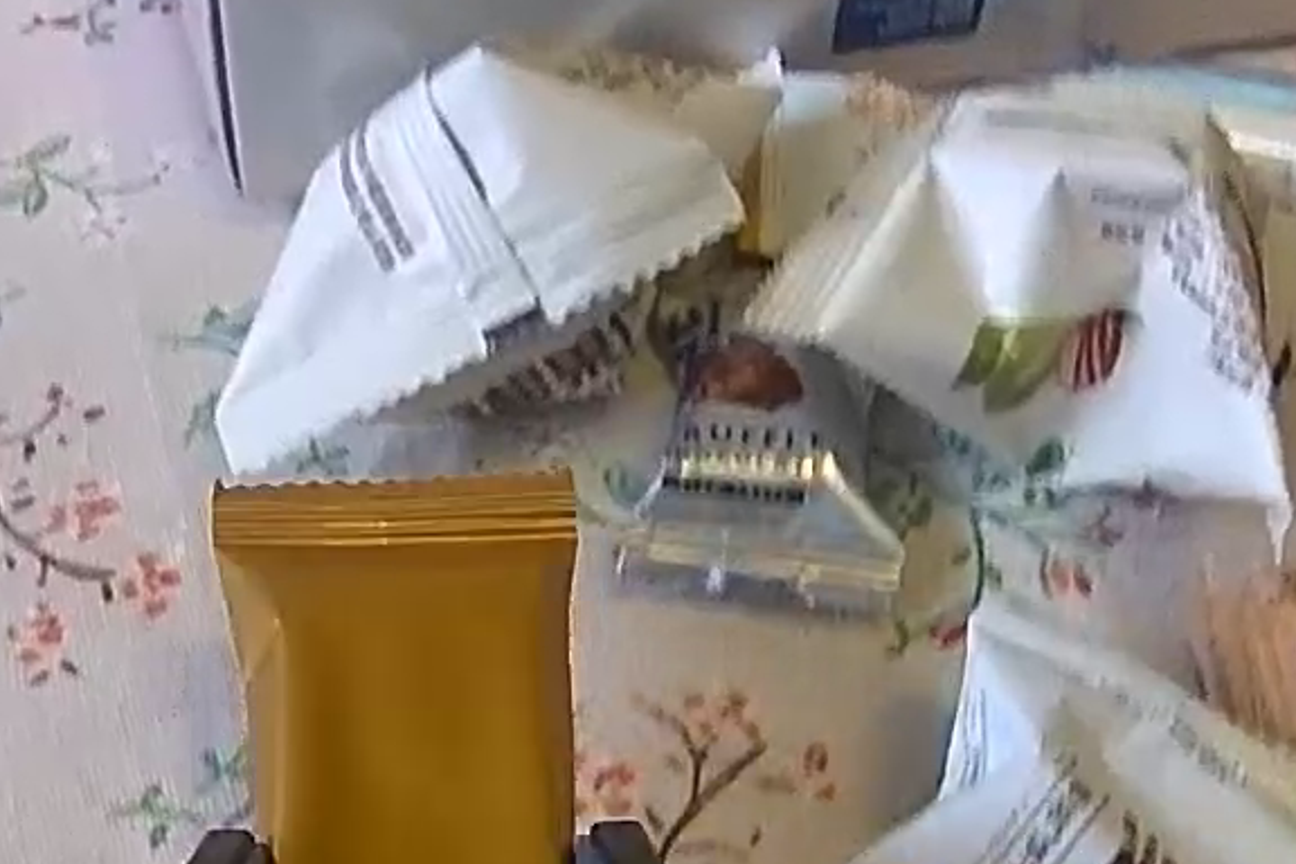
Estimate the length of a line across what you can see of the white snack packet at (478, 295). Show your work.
Physical size ≈ 5.2 cm
Endpoints: (295, 221), (627, 355)
Size in the image = √((627 − 295)² + (355 − 221)²) = 358 px
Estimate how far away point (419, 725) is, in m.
0.142
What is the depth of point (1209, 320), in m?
0.205
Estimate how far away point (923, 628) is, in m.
0.225
